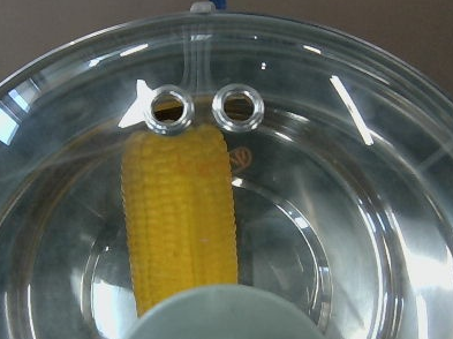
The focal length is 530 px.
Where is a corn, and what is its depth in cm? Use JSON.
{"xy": [176, 178], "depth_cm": 22.6}
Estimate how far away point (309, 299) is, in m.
0.293
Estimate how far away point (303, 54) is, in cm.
20.6
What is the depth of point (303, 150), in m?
0.262
